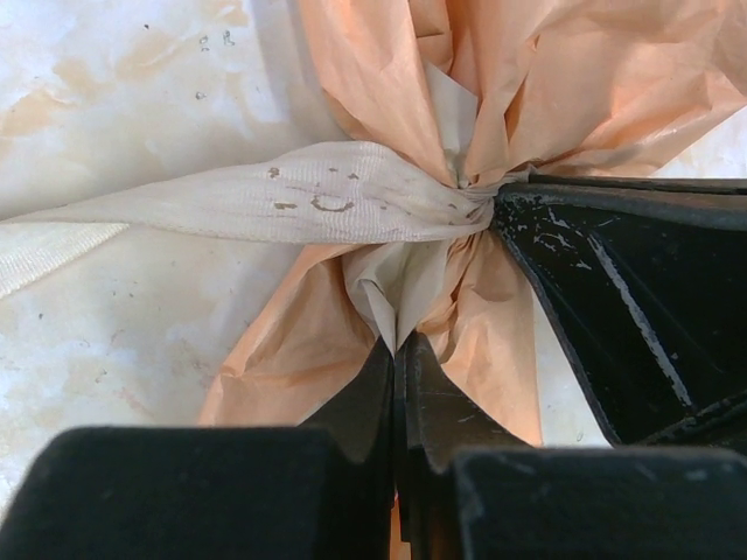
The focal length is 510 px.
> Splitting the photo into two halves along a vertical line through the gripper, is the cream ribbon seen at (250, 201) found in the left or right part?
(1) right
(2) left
(2)
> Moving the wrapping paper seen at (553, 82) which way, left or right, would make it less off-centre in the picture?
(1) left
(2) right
(1)
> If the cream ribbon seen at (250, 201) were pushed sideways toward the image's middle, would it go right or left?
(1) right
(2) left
(1)
